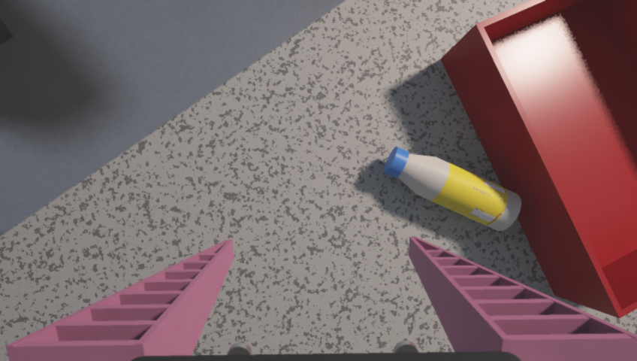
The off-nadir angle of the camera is 6°.
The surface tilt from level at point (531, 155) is 90°.
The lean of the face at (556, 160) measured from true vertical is 90°.
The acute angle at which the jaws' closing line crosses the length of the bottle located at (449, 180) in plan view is 25°.
